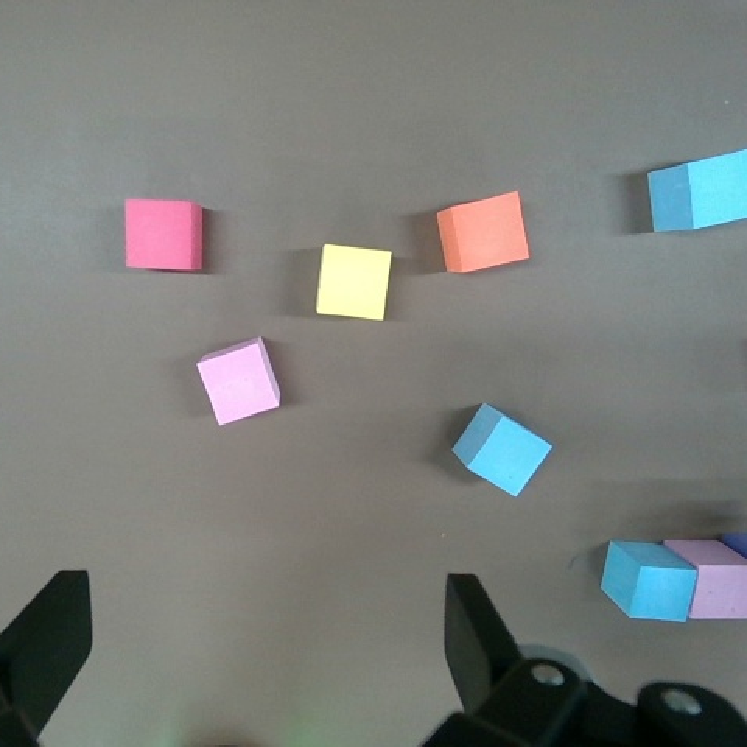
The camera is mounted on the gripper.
**Is the pink block located at (164, 226) left or right of the gripper, and by how much (inches)? Roughly is fine.**
5 left

**I need the approach-axis distance from the fingertips to the pink block located at (164, 226). Measure in inches. Roughly is fine. Just the number.**
15

